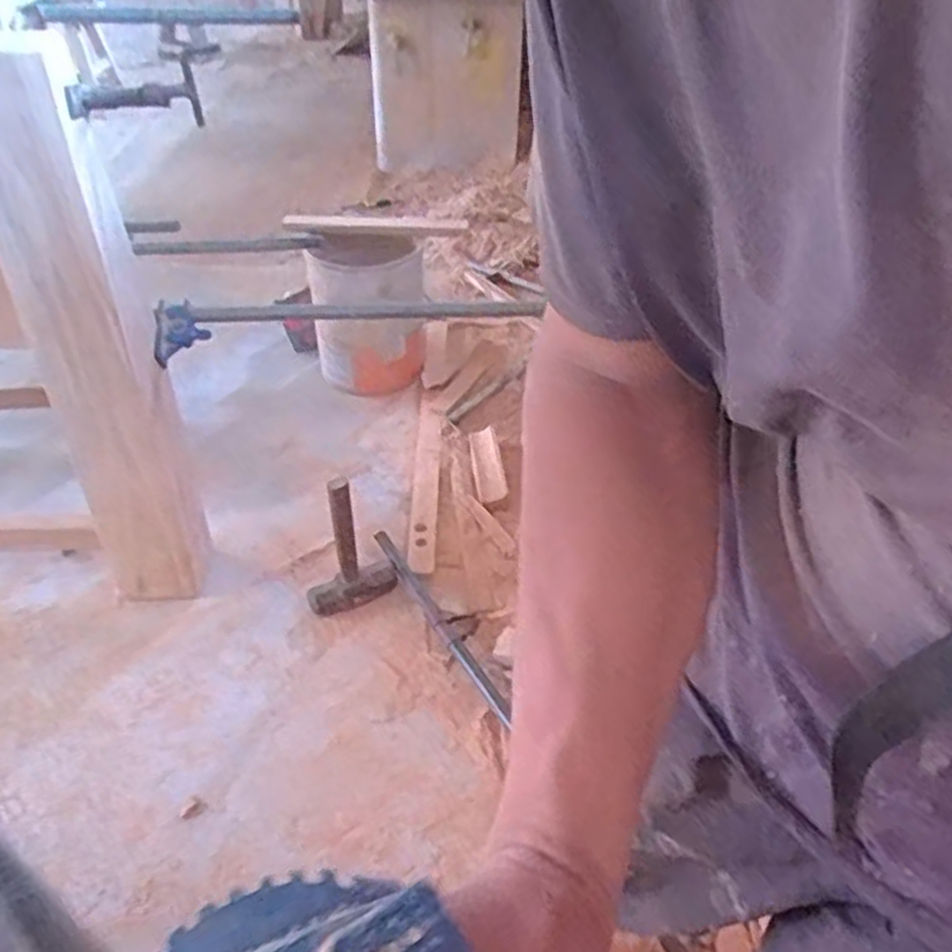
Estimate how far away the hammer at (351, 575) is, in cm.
150.7
